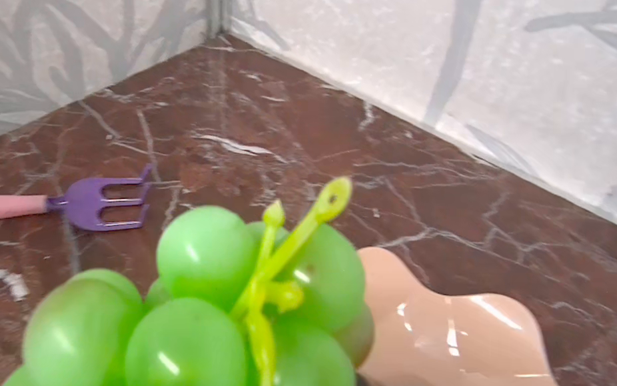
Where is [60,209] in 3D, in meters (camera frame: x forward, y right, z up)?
(0.423, -0.256, -0.016)

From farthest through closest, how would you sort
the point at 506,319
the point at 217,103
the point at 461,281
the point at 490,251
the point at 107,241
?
the point at 217,103, the point at 490,251, the point at 461,281, the point at 107,241, the point at 506,319

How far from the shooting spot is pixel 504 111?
572 mm

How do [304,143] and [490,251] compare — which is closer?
[490,251]

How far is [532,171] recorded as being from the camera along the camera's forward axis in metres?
0.583

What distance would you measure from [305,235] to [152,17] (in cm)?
69.8

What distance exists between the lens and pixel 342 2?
633 millimetres

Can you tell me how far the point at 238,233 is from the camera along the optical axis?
84 millimetres

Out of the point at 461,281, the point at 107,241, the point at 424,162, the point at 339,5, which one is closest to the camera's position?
the point at 107,241

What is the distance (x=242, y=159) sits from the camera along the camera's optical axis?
20.42 inches

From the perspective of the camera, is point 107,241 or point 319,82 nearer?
point 107,241

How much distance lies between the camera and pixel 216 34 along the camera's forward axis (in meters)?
0.768

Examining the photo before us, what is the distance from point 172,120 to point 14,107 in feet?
0.763

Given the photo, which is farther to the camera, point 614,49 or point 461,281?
point 614,49

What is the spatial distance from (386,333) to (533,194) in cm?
26.4

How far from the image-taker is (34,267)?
1.233ft

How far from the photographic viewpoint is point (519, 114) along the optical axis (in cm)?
56.5

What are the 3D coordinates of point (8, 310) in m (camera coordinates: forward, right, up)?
(0.342, -0.258, -0.095)

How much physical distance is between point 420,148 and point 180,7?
0.436 metres

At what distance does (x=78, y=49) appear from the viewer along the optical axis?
0.599 metres

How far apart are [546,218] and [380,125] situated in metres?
0.199

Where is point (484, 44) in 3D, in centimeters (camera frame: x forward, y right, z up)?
(55.3, 18.4, 15.3)

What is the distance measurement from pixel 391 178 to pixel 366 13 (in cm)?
22.4
